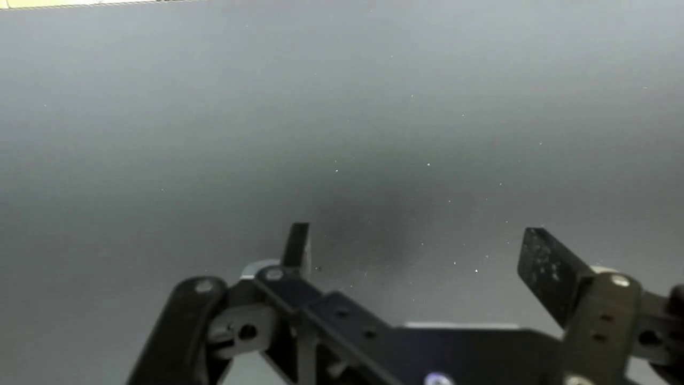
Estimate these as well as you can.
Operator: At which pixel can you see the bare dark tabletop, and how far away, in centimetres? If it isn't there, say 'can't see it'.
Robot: <342, 118>, 50.0 cm
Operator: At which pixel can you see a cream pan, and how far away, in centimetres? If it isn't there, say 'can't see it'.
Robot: can't see it
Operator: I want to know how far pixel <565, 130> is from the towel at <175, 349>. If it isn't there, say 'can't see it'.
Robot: can't see it
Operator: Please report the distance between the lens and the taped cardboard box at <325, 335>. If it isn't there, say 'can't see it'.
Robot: can't see it
